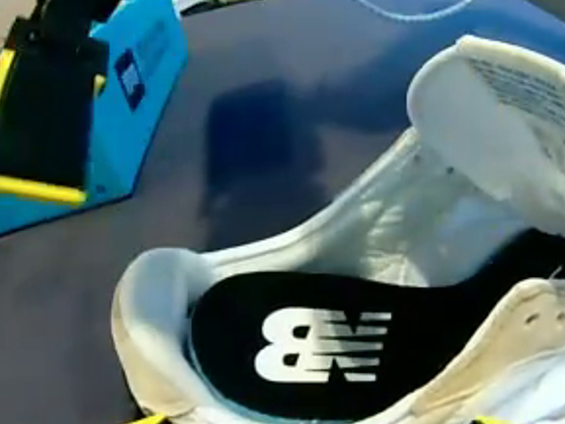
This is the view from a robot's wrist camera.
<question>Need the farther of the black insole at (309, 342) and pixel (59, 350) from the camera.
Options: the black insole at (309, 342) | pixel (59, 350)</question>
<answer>pixel (59, 350)</answer>
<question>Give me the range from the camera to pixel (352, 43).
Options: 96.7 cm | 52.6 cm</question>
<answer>52.6 cm</answer>
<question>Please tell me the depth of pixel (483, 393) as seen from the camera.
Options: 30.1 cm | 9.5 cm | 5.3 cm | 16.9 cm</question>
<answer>9.5 cm</answer>
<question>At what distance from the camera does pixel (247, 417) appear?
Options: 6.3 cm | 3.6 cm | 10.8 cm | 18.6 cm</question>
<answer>10.8 cm</answer>
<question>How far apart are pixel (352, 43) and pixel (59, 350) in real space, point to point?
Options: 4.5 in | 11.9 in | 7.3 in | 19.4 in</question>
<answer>19.4 in</answer>
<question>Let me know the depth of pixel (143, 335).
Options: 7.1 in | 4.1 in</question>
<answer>4.1 in</answer>
